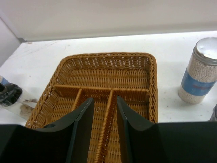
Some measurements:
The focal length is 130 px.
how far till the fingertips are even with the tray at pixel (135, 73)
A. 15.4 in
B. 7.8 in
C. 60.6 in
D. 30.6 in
B.
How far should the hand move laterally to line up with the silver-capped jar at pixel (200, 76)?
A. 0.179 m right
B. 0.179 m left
A.
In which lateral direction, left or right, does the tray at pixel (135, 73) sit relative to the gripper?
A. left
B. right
B.
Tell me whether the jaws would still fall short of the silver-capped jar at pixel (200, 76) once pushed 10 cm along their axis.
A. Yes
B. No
B.
